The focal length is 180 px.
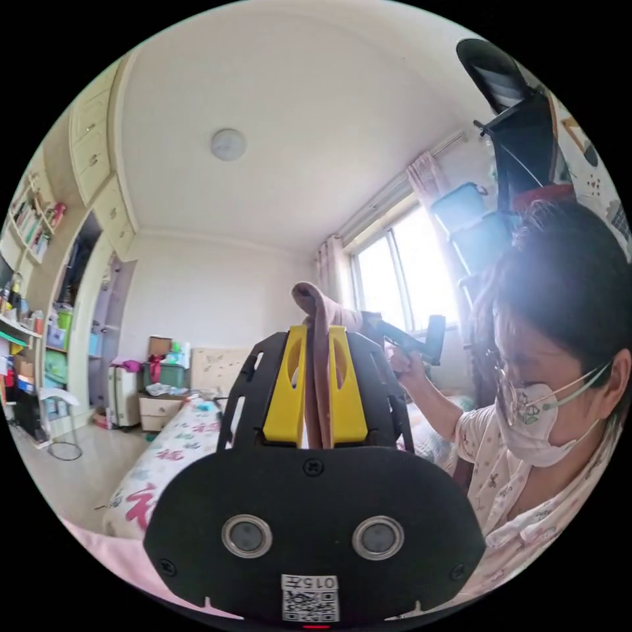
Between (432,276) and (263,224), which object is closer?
(432,276)

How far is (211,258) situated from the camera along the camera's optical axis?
3.02 metres

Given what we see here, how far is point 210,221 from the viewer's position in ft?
8.92

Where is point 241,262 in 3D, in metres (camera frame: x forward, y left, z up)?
(3.330, 1.500, 1.161)

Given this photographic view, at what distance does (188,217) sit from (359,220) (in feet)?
10.19

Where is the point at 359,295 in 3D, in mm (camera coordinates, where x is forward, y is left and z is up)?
(3277, -745, 468)

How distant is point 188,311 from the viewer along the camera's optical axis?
262.8 cm

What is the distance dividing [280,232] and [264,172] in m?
1.34

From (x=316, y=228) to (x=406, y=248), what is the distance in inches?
69.45

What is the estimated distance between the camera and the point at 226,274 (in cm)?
311.5

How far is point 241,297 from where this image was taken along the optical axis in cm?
319.0

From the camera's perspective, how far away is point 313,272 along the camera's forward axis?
4.18 metres

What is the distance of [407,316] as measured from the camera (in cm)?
237.3

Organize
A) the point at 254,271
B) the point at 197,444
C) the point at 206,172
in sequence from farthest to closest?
the point at 254,271 > the point at 206,172 > the point at 197,444

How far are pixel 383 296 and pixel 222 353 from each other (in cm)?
275.4

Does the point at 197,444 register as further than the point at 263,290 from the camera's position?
No

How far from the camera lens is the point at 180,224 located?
8.367 ft

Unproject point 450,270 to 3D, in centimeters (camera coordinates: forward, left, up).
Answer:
(164.1, -142.5, 55.2)

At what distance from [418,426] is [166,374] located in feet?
9.13

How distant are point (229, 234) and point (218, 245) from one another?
11.84 inches

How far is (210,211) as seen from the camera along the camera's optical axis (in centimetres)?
251.2

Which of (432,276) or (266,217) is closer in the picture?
(432,276)

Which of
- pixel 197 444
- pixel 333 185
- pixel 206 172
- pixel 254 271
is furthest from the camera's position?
pixel 254 271
